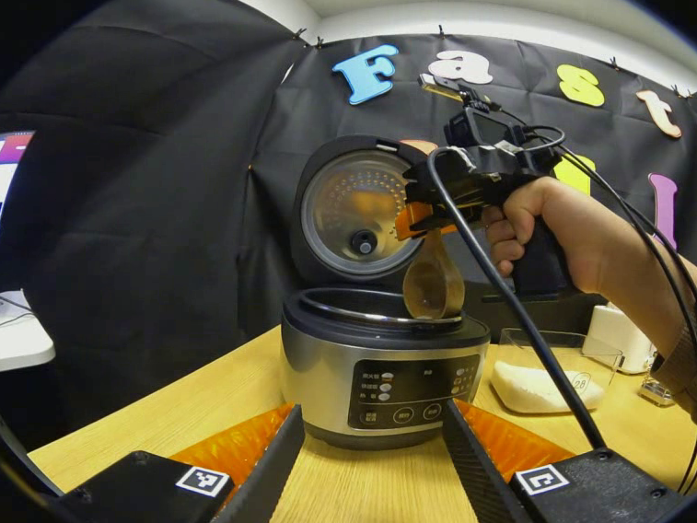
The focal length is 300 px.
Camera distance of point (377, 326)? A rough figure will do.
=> 22cm
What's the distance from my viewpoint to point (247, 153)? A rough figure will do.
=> 84cm
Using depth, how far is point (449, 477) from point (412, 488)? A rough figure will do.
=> 4cm
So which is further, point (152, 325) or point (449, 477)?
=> Point (152, 325)
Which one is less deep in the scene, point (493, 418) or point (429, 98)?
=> Point (493, 418)
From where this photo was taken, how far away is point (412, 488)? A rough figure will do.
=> 16cm
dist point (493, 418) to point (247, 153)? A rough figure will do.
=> 96cm
